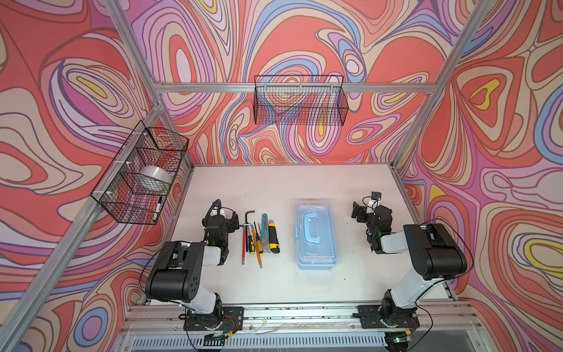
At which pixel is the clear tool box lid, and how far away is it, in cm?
(315, 236), 81.5 cm
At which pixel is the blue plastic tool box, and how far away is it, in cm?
(315, 239), 81.1 cm
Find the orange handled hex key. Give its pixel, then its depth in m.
(252, 228), 0.972 m
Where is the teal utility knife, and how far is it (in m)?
(265, 222), 0.984 m
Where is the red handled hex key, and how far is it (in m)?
(244, 236), 0.939 m
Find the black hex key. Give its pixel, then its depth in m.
(246, 213), 1.025 m
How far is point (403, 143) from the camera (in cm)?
117.1
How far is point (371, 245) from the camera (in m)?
0.766
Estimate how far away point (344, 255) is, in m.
0.900
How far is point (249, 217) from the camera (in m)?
1.017
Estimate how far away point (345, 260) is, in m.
0.880
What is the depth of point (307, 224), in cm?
85.4
